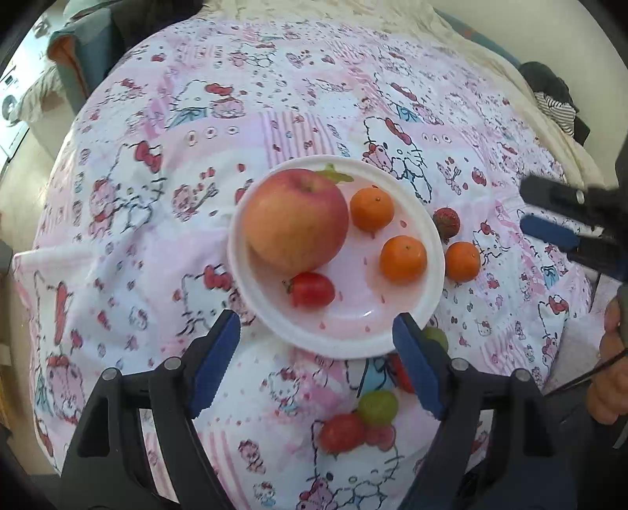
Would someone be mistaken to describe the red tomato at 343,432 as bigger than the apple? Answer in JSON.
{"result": "yes"}
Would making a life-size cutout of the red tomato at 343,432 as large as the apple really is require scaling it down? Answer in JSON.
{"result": "no"}
